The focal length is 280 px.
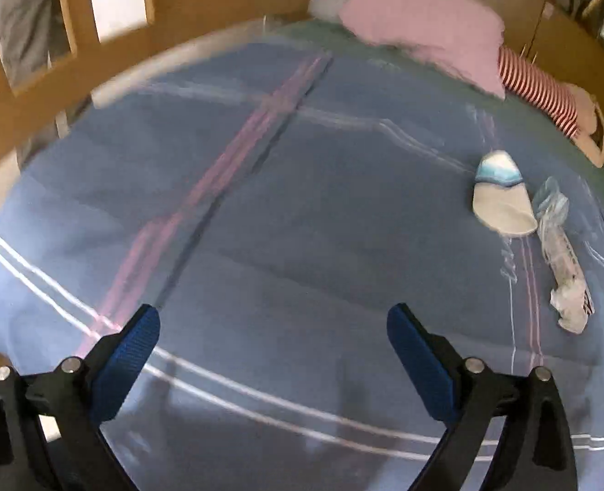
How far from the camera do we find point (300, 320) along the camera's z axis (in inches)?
7.08

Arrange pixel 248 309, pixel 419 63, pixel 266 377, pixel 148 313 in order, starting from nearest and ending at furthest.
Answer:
pixel 148 313
pixel 266 377
pixel 248 309
pixel 419 63

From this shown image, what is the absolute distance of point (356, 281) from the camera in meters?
0.20

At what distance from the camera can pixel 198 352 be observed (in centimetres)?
15.8

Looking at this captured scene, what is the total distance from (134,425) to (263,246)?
6.12 inches

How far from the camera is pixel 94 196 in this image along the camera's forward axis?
20.4 centimetres

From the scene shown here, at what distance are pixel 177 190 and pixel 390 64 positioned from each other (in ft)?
1.66

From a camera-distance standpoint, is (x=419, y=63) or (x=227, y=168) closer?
(x=227, y=168)

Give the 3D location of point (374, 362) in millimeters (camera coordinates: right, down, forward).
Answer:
(49, 77, 170)

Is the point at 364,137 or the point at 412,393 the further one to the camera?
the point at 364,137

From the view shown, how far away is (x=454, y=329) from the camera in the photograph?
0.19m

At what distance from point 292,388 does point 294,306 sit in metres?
0.06

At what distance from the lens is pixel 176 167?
9.32 inches

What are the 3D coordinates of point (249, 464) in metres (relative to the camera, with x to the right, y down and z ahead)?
(-0.026, 0.129, 0.126)

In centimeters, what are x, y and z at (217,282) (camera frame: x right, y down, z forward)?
(-5.7, 2.5, 18.5)

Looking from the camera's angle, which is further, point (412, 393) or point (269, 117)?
point (269, 117)

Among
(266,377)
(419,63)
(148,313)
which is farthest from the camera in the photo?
(419,63)

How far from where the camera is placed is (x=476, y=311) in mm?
199

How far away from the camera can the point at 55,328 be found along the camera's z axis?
0.14 m

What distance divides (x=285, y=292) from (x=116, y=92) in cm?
38.1

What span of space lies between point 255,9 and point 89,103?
0.44m

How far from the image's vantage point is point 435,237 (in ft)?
0.77

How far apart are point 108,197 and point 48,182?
9.8 cm
